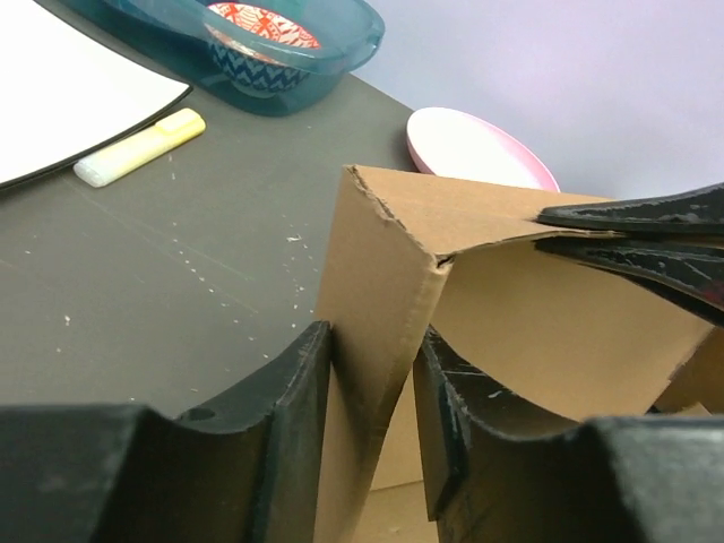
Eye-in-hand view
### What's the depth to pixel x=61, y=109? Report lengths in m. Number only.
0.324

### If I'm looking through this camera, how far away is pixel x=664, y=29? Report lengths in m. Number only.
0.483

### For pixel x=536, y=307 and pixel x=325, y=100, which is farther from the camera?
pixel x=325, y=100

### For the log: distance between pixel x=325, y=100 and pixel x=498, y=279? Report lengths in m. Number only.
0.404

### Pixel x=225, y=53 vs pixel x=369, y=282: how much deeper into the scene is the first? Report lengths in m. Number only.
0.280

